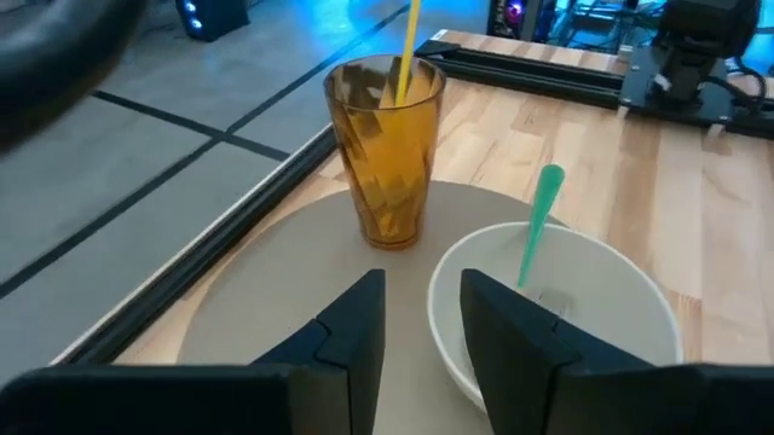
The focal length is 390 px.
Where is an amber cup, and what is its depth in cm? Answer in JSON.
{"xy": [386, 144], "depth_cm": 28.3}
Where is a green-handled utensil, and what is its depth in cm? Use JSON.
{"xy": [539, 224], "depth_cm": 29.7}
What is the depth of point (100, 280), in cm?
140.7
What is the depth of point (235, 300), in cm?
34.8
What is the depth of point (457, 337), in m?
0.29
